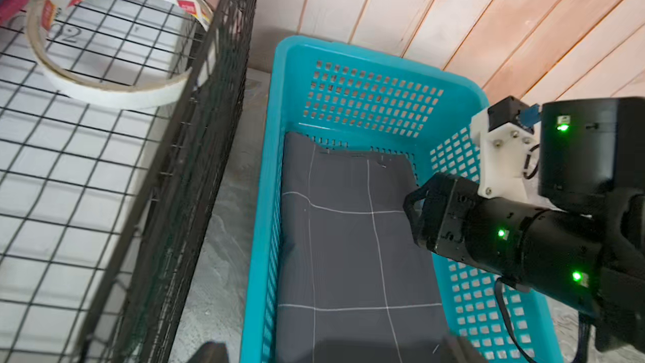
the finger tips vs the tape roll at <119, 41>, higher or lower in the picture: lower
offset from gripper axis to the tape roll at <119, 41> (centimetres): left 11.4 and up 5.7
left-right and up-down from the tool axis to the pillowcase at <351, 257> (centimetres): right 1.5 and down 15.1
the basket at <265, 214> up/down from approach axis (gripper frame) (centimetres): down 7.2
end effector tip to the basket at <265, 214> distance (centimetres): 18.1
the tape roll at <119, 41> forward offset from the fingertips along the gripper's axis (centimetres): 12.3
